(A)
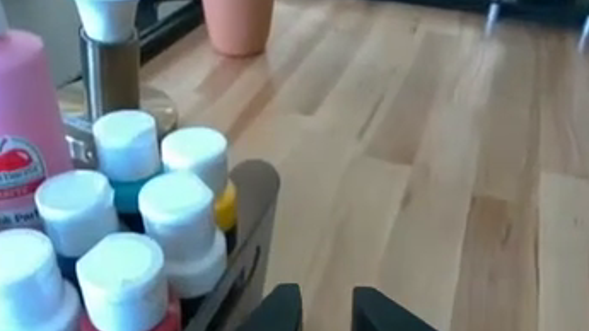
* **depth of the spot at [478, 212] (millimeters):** 367
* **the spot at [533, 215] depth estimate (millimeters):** 365
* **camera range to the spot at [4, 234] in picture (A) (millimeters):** 173
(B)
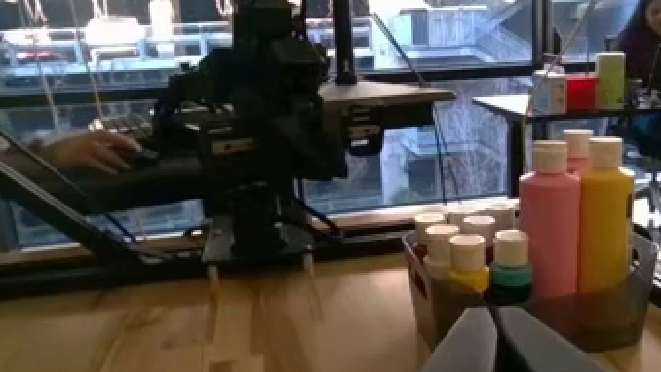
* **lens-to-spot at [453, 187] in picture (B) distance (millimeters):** 3620
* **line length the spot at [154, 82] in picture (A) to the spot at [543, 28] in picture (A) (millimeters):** 453
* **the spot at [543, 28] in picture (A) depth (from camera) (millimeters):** 668
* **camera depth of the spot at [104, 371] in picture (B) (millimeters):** 553
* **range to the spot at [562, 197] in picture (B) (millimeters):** 473
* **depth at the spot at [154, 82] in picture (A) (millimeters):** 514
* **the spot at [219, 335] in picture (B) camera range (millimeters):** 595
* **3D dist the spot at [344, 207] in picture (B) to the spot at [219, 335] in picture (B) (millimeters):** 3019
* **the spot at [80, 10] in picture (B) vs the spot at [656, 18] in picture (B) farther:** spot at [80, 10] in picture (B)
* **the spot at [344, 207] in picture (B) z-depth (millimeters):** 3608
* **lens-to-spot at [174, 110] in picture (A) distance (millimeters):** 434
